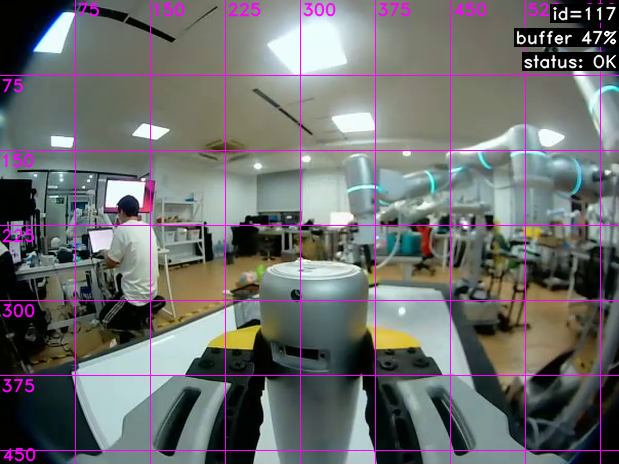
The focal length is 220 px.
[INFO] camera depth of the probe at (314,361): 0.08 meters
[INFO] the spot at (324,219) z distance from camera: 5.51 meters
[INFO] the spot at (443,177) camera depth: 0.72 meters
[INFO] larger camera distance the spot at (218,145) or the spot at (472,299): the spot at (218,145)
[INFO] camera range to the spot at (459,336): 0.35 meters
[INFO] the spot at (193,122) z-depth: 2.81 meters
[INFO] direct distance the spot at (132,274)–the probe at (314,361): 1.67 meters
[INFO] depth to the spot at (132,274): 1.14 meters
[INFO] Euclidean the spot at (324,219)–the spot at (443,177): 4.80 meters
